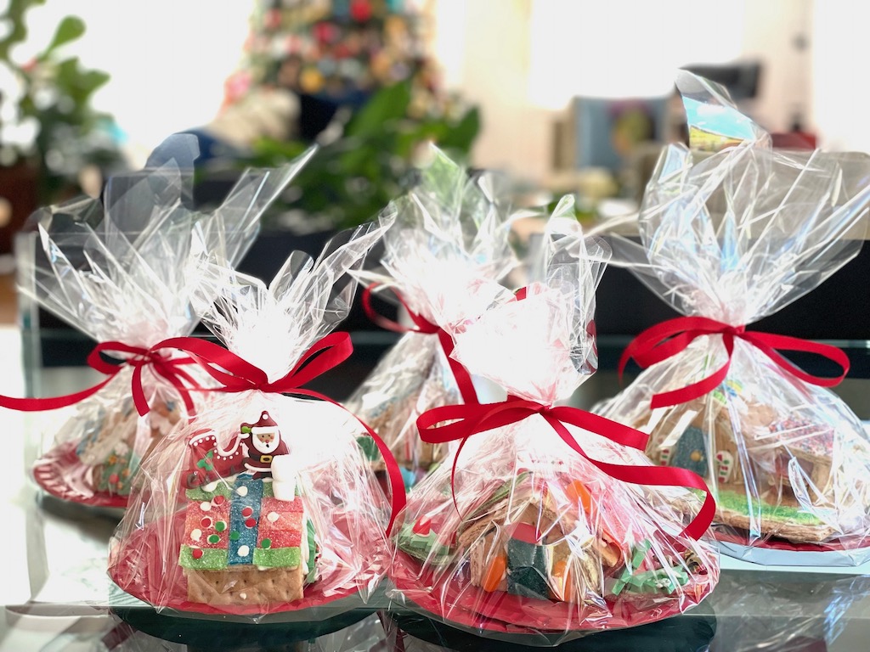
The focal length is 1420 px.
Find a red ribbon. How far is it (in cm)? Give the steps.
Pixel: (557, 423)
Endpoints: (425, 412), (709, 491)
Span in the image = √((709 − 425)² + (491 − 412)²) = 295 px
True span ≈ 21.4 cm
Depth = focal length × true span ÷ span in the image = 1420 × 21.4 ÷ 295 = 103.0 cm
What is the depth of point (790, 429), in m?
1.18
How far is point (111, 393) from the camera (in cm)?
128.9
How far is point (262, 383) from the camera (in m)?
1.06
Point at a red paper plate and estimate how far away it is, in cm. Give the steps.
Pixel: (531, 609)
Endpoints: (398, 588), (695, 604)
Span in the image = √((695 − 398)² + (604 − 588)²) = 297 px
True span ≈ 20.4 cm
Depth = focal length × true span ÷ span in the image = 1420 × 20.4 ÷ 297 = 97.5 cm
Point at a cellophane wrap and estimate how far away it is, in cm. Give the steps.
Pixel: (544, 492)
Endpoints: (550, 642), (557, 207)
Span in the image = √((557 − 550)² + (642 − 207)²) = 435 px
True span ≈ 31.3 cm
Depth = focal length × true span ÷ span in the image = 1420 × 31.3 ÷ 435 = 102.2 cm
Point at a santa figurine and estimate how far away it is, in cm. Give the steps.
Pixel: (262, 445)
Endpoints: (261, 477), (264, 411)
Span in the image = √((264 − 261)² + (477 − 411)²) = 66 px
True span ≈ 4.8 cm
Depth = focal length × true span ÷ span in the image = 1420 × 4.8 ÷ 66 = 103.3 cm
